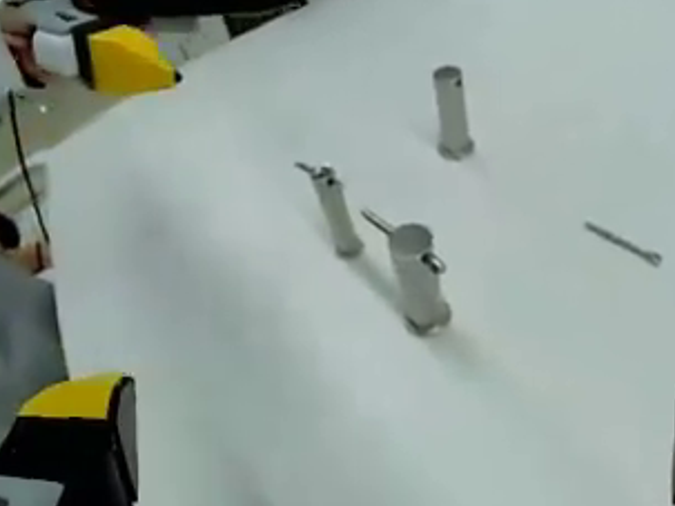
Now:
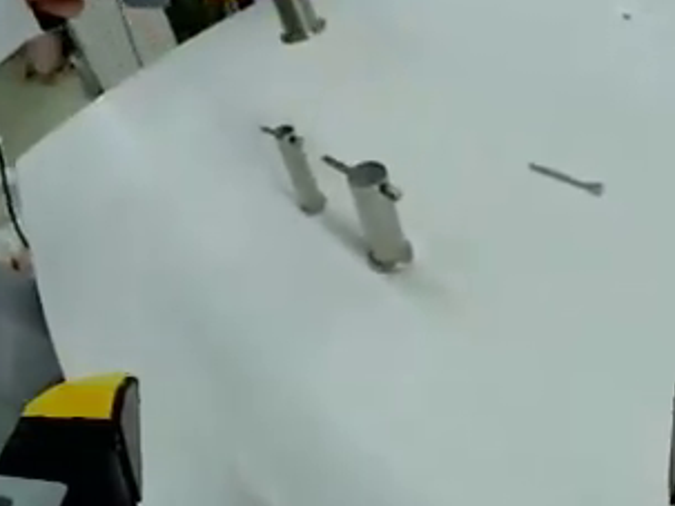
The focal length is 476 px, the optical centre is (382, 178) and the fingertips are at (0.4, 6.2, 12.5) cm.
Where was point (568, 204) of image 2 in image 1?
[623, 272]
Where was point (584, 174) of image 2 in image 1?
[642, 243]
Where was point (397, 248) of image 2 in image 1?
[435, 311]
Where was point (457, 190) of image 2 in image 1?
[506, 248]
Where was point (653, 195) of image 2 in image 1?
out of view
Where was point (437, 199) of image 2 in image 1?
[484, 257]
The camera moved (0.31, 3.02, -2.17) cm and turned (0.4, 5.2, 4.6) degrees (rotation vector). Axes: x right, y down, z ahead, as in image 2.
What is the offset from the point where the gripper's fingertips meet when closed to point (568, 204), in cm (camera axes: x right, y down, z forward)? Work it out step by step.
In image 1: (623, 272)
Lens distortion: too large to triangulate
Estimated depth ≈ 27.2 cm
Right of the camera ≈ 11.3 cm
Down from the camera ≈ 1.5 cm
From the fingertips = (right, down, depth) − fingertips = (11.3, 1.5, 27.2) − (0.4, 6.2, 12.5) = (10.9, -4.7, 14.7) cm
Would the fingertips close on that exact spot? no
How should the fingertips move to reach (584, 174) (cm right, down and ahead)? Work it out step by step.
In image 1: (642, 243)
Lens distortion: too large to triangulate
Estimated depth ≈ 28.8 cm
Right of the camera ≈ 13.1 cm
Down from the camera ≈ -0.2 cm
From the fingertips = (right, down, depth) − fingertips = (13.1, -0.2, 28.8) − (0.4, 6.2, 12.5) = (12.7, -6.4, 16.3) cm
Would the fingertips close on that exact spot? no
